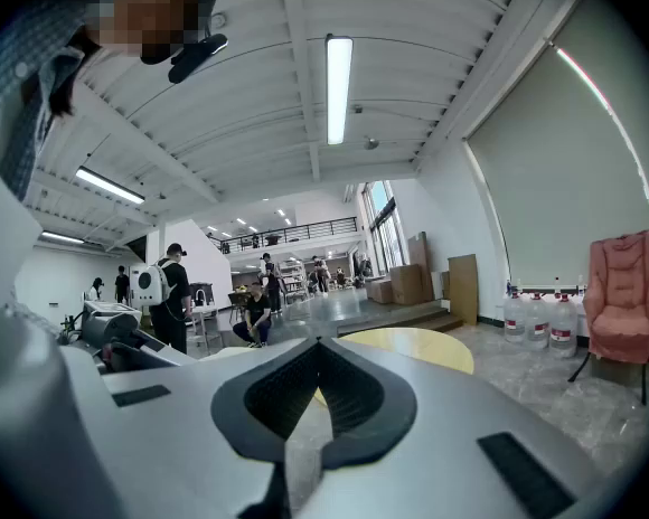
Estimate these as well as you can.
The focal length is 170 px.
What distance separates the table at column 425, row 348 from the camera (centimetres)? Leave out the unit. 54
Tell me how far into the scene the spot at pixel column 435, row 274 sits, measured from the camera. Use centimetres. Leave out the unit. 269
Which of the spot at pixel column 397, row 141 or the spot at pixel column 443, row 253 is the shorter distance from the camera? spot at pixel column 397, row 141
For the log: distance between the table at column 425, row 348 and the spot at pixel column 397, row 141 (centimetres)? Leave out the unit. 281
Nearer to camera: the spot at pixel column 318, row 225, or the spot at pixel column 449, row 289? spot at pixel column 449, row 289
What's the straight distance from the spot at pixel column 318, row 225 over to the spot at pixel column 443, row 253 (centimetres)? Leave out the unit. 361
